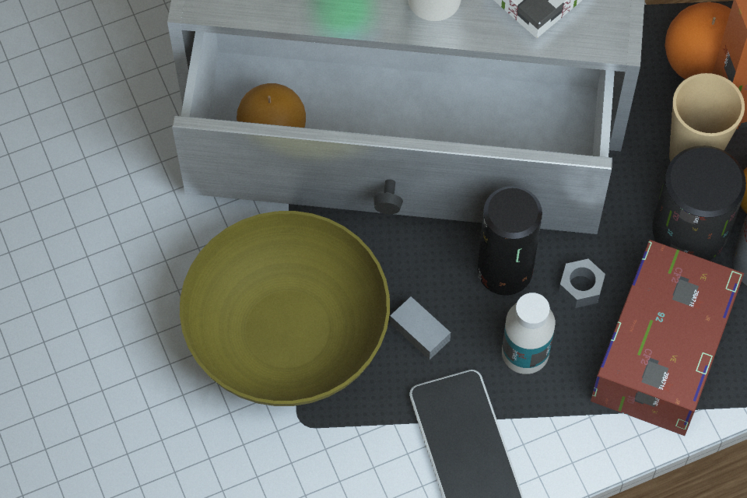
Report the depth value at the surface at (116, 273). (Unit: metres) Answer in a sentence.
From where the picture was taken, the surface at (116, 273) is about 1.95 m away.
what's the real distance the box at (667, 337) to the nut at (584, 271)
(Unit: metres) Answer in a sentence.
The nut at (584, 271) lies at a distance from the box at (667, 337) of about 0.13 m.
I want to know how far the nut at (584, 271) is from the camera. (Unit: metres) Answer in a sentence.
The nut at (584, 271) is at a depth of 1.94 m.
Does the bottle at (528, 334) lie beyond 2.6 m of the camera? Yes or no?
no
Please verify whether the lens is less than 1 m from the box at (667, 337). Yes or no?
no
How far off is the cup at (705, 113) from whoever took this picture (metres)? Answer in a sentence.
In this image, the depth of the cup at (705, 113) is roughly 1.97 m.
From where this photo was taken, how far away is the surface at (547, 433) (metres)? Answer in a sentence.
From where the picture was taken, the surface at (547, 433) is about 1.88 m away.
